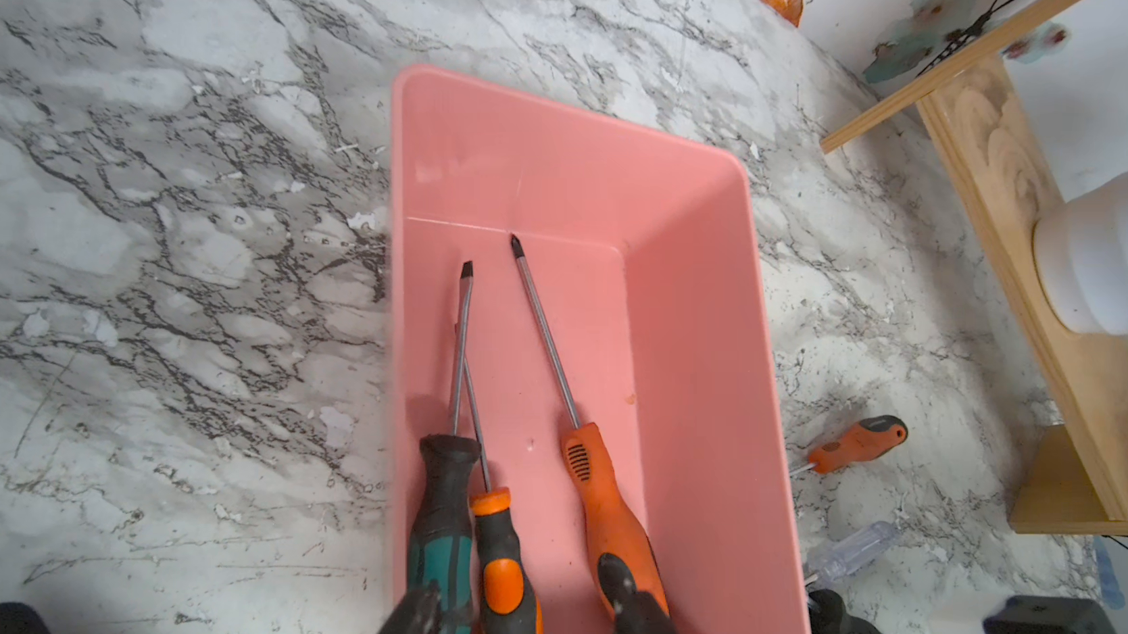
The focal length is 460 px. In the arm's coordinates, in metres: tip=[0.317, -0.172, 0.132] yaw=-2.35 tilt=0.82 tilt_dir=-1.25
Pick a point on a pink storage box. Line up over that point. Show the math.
Pink storage box: pixel (680, 332)
Spot straight below the gripper: (427, 551)
Gap right in the image ≈ 0.123 m
Gap up in the image ≈ 0.090 m
Image right, in the arm's axes = (cos(yaw), sin(yaw)) = (cos(-2.35), sin(-2.35)) = (-0.703, -0.711)
Image up, in the arm's axes = (-sin(yaw), cos(yaw)) = (0.711, -0.703)
Move = gap right × image right + gap up × image up = 0.123 × (-0.703, -0.711) + 0.090 × (0.711, -0.703) = (-0.022, -0.151) m
New position = tip + move = (0.317, -0.172) + (-0.022, -0.151) = (0.295, -0.323) m
Length of the move = √((-0.022)² + (-0.151)²) = 0.153 m
Lined up to begin with (within 0.02 m)? 0.153 ≥ 0.02, so no
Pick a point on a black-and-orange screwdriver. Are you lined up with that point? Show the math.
Black-and-orange screwdriver: pixel (507, 614)
Spot straight below the gripper: (427, 551)
Gap right in the image ≈ 0.036 m
Gap up in the image ≈ -0.025 m
Image right, in the arm's axes = (cos(yaw), sin(yaw)) = (cos(-2.35), sin(-2.35)) = (-0.703, -0.711)
Image up, in the arm's axes = (-sin(yaw), cos(yaw)) = (0.711, -0.703)
Move = gap right × image right + gap up × image up = 0.036 × (-0.703, -0.711) + (-0.025) × (0.711, -0.703) = (-0.043, -0.008) m
New position = tip + move = (0.317, -0.172) + (-0.043, -0.008) = (0.274, -0.180) m
Length of the move = √((-0.043)² + (-0.008)²) = 0.044 m
Lined up (within 0.02 m)? 0.044 ≥ 0.02, so no
